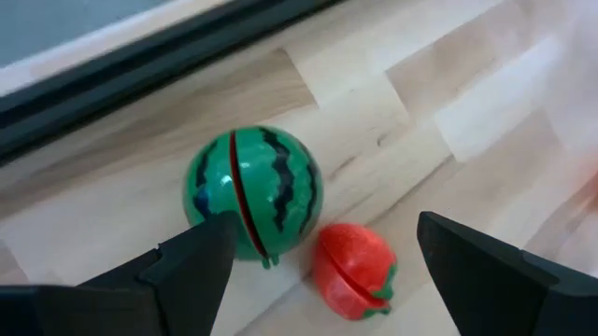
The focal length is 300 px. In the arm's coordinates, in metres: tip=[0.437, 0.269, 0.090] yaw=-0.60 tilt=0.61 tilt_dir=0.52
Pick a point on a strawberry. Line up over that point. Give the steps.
Strawberry: at (353, 269)
Going straight down, the gripper lands at: (312, 224)
Error right in the picture ≈ 0.026 m
Error up in the picture ≈ -0.021 m
Picture right, in the arm's axes = (cos(yaw), sin(yaw)) = (cos(-0.60), sin(-0.60)) = (0.825, -0.565)
Picture up, in the arm's axes = (-sin(yaw), cos(yaw)) = (0.565, 0.825)
Move = error right × picture right + error up × picture up = 0.026 × (0.825, -0.565) + (-0.021) × (0.565, 0.825) = (0.010, -0.032) m
Goal = tip + move = (0.437, 0.269) + (0.010, -0.032) = (0.447, 0.237) m
Distance to move = √(0.010² + (-0.032)²) = 0.034 m
Lined up before moving (within 0.02 m)? 0.034 ≥ 0.02, so no
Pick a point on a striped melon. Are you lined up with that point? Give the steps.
Striped melon: at (252, 190)
Going straight down, the gripper lands at: (312, 224)
Error right in the picture ≈ -0.026 m
Error up in the picture ≈ 0.012 m
Picture right, in the arm's axes = (cos(yaw), sin(yaw)) = (cos(-0.60), sin(-0.60)) = (0.825, -0.565)
Picture up, in the arm's axes = (-sin(yaw), cos(yaw)) = (0.565, 0.825)
Move = error right × picture right + error up × picture up = -0.026 × (0.825, -0.565) + 0.012 × (0.565, 0.825) = (-0.015, 0.025) m
Goal = tip + move = (0.437, 0.269) + (-0.015, 0.025) = (0.422, 0.294) m
Distance to move = √((-0.015)² + 0.025²) = 0.029 m
Lined up (within 0.02 m)? 0.029 ≥ 0.02, so no
